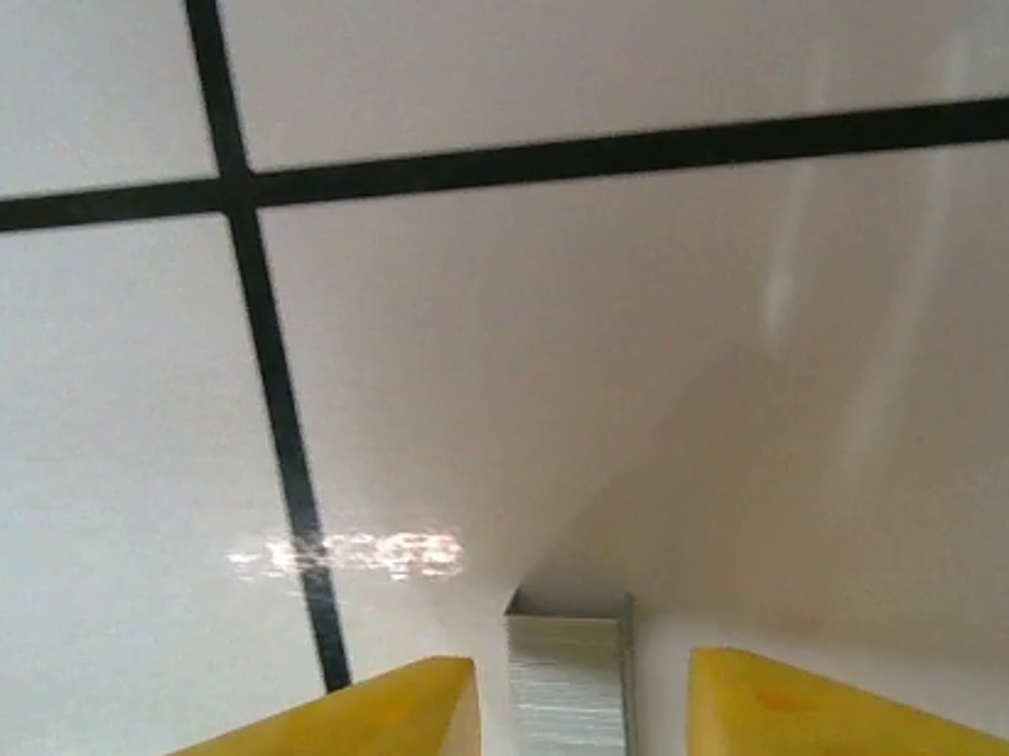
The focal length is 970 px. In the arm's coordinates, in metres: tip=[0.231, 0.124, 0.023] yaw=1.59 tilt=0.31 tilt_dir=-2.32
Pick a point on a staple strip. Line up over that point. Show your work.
Staple strip: at (575, 710)
Going straight down, the gripper lands at: (603, 638)
Offset right in the picture ≈ -0.004 m
Offset up in the picture ≈ -0.011 m
Picture right, in the arm's axes = (cos(yaw), sin(yaw)) = (cos(1.59), sin(1.59)) = (-0.019, 1.000)
Picture up, in the arm's axes = (-sin(yaw), cos(yaw)) = (-1.000, -0.019)
Move = offset right · picture right + offset up · picture up = -0.004 · (-0.019, 1.000) + (-0.011) · (-1.000, -0.019) = (0.011, -0.004) m
Target = tip + move = (0.231, 0.124) + (0.011, -0.004) = (0.242, 0.120) m
Length of the move = √(0.011² + (-0.004)²) = 0.012 m
Already lined up (within 0.02 m)? 0.012 < 0.02, so yes
